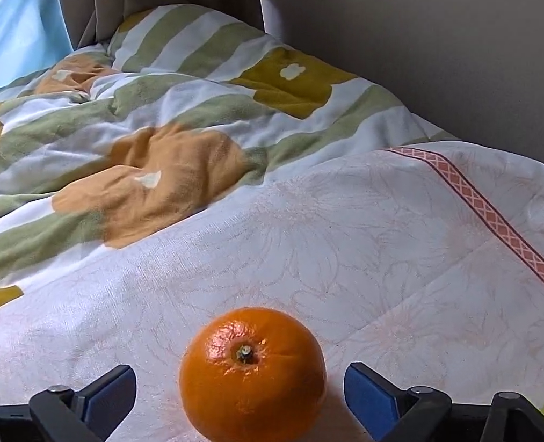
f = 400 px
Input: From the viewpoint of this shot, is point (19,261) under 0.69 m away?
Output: Yep.
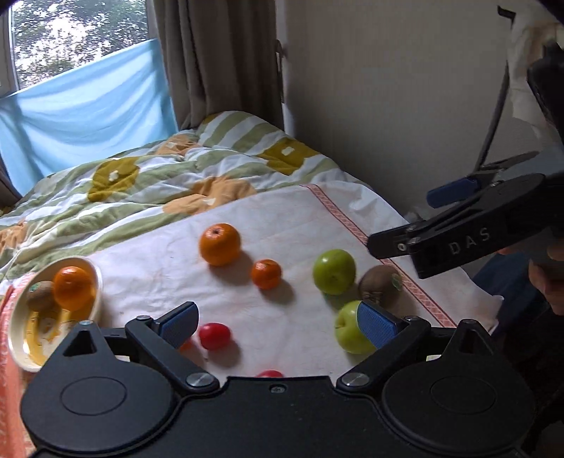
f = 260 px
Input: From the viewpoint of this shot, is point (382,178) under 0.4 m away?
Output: Nope.
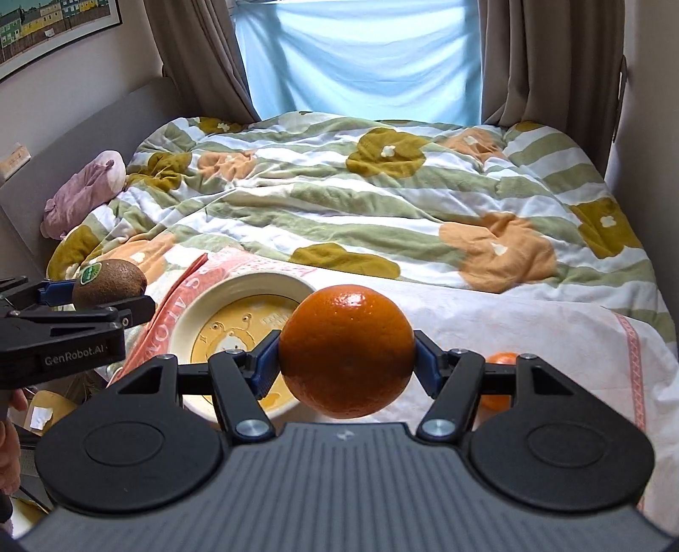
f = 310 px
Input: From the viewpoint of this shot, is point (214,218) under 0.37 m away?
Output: Nope.
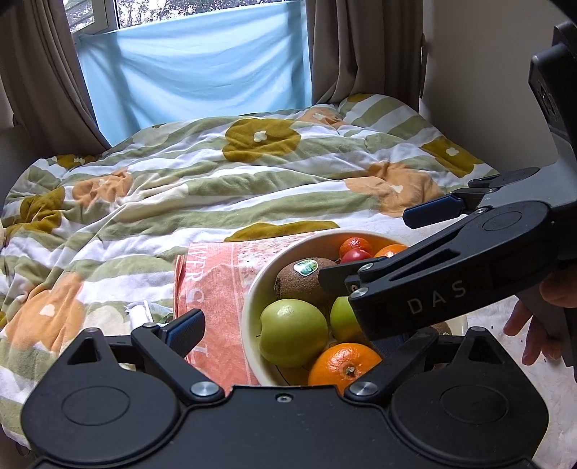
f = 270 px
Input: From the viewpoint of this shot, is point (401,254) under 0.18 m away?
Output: Yep.
